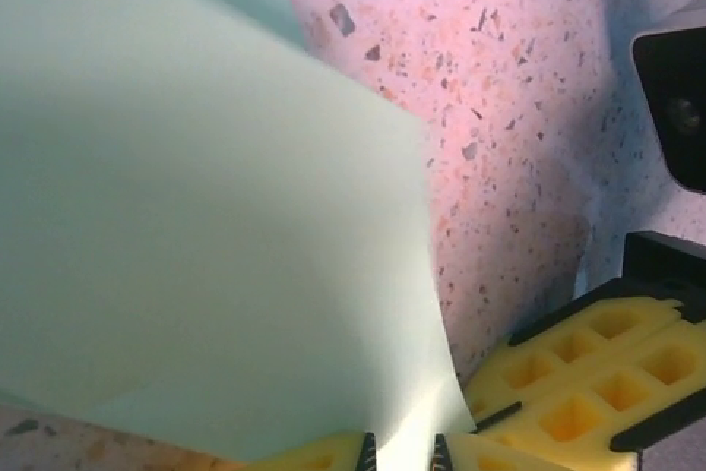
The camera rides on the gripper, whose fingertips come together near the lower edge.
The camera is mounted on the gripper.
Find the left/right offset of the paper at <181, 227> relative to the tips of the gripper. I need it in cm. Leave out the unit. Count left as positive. 2.6
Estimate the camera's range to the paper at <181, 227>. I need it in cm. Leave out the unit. 6.7
